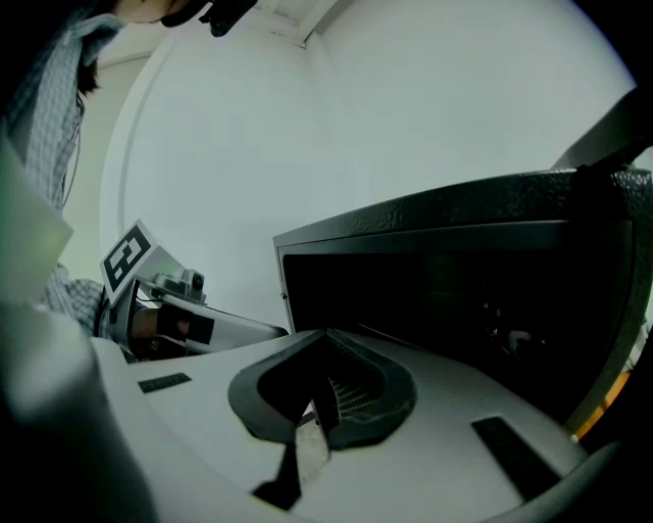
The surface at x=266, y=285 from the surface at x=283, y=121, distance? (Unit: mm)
667 mm
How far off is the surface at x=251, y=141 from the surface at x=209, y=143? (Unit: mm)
149 mm
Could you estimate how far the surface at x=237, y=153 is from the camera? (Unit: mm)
431 mm
